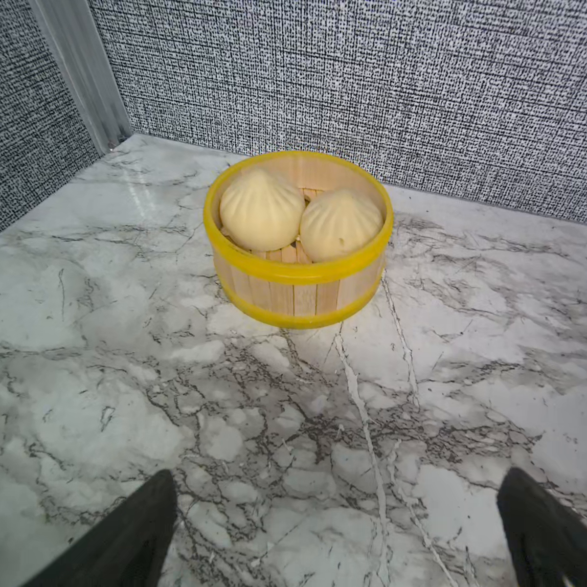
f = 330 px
For the fingertips to be even with the steamer basket near (298, 284), the arm must advance 0.161 m.
Compared with the jaws, the steamer basket near (298, 284) is off to the left.
